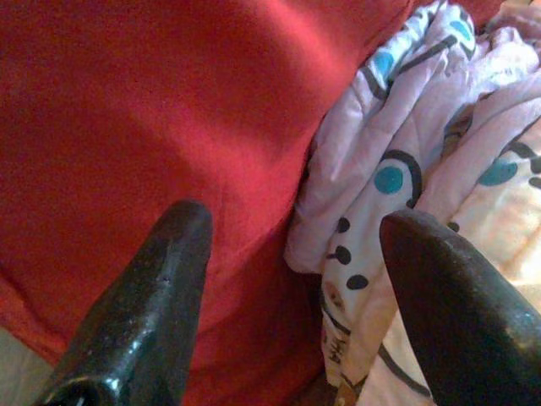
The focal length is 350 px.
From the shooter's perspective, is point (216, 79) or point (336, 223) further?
point (336, 223)

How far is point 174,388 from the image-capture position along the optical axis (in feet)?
0.219

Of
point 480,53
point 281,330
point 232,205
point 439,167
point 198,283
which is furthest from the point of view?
point 281,330

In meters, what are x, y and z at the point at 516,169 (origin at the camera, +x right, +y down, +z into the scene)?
(0.187, -0.026, 0.256)

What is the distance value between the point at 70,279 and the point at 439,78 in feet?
1.065

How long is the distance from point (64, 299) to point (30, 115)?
0.119 metres

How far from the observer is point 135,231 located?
168 mm

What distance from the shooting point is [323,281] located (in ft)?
1.229

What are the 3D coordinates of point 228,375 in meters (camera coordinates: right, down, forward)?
(-0.049, 0.195, 0.386)

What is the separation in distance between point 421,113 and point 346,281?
17.5 cm

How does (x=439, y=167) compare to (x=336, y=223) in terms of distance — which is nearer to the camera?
(x=439, y=167)

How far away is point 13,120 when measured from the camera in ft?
0.347

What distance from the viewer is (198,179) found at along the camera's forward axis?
0.545ft

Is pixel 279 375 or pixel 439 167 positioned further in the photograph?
pixel 279 375

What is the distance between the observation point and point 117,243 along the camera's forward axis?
0.556 feet

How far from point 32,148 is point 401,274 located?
0.125 m

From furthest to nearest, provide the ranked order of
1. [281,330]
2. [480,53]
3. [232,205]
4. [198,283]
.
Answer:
[281,330]
[480,53]
[232,205]
[198,283]

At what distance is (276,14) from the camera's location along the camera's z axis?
0.134 meters

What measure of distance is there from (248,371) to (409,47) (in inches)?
15.74

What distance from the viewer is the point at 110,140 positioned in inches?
4.95

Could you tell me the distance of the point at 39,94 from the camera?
103 mm

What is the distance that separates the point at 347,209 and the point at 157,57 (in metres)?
0.249

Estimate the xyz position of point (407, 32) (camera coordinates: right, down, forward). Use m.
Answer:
(0.129, -0.162, 0.319)
